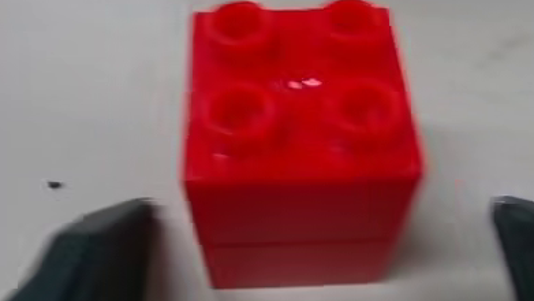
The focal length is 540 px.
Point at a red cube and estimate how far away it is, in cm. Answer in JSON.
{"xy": [302, 137], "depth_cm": 7.4}
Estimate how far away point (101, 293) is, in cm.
7.3
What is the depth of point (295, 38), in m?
0.084
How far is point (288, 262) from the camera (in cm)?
8.5
